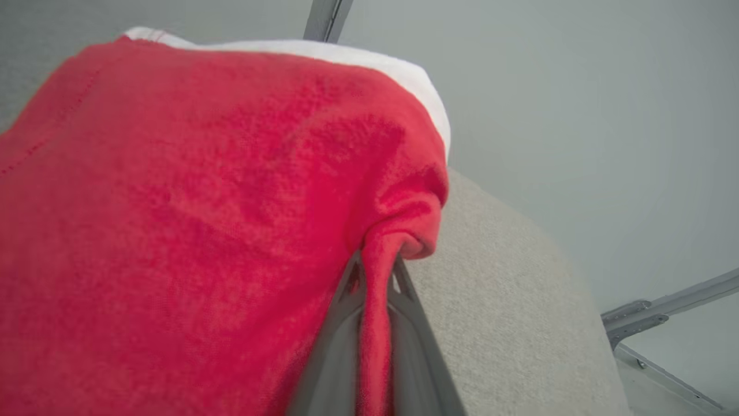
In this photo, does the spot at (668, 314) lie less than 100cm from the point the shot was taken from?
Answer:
yes
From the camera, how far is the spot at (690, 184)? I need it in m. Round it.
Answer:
around 0.49m
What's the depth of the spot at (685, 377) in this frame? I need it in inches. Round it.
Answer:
around 31in
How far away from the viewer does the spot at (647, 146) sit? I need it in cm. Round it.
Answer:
around 48cm
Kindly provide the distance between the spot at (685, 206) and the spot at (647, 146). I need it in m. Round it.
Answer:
around 0.16m
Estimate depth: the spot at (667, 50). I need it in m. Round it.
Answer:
around 0.39m
